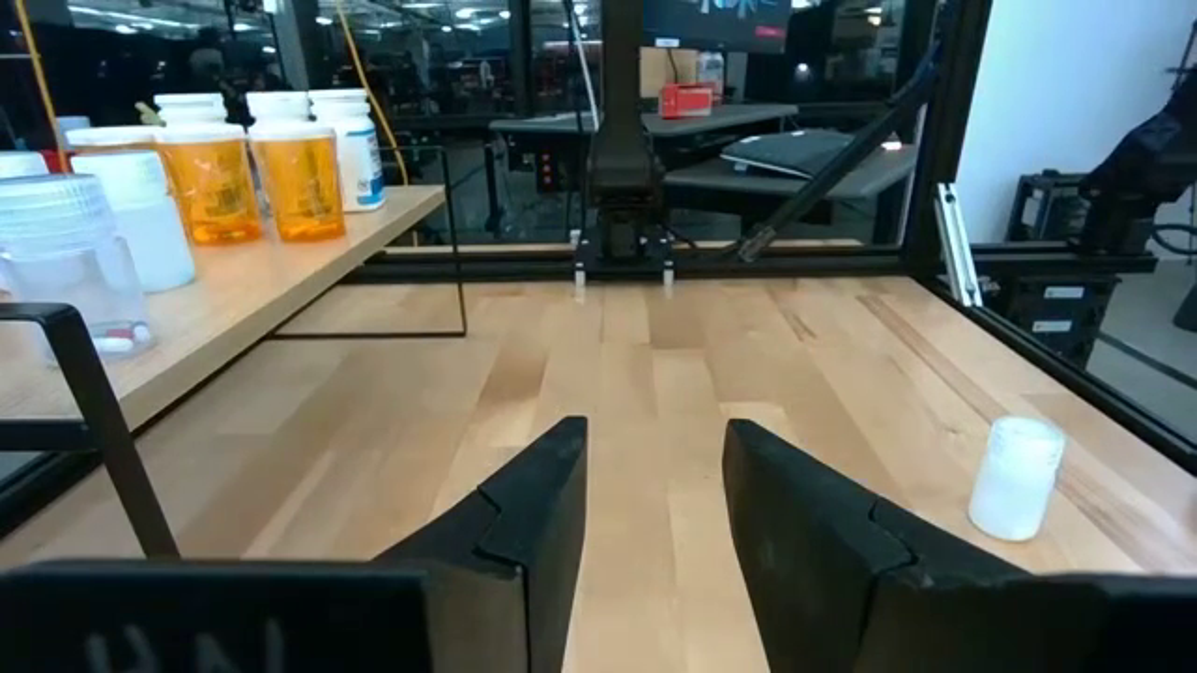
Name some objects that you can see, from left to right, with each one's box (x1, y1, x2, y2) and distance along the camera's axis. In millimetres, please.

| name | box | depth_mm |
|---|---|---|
| clear plastic jar | [0, 176, 153, 357] | 225 |
| wooden shelf | [0, 187, 443, 428] | 277 |
| clear plastic jar | [65, 125, 155, 153] | 343 |
| clear plastic jar | [71, 151, 196, 292] | 267 |
| clear plastic jar | [159, 123, 262, 245] | 342 |
| white plastic bottle | [247, 92, 310, 237] | 415 |
| clear plastic jar | [249, 122, 346, 241] | 350 |
| white plastic bottle | [312, 101, 385, 211] | 435 |
| red box | [658, 84, 714, 120] | 1169 |

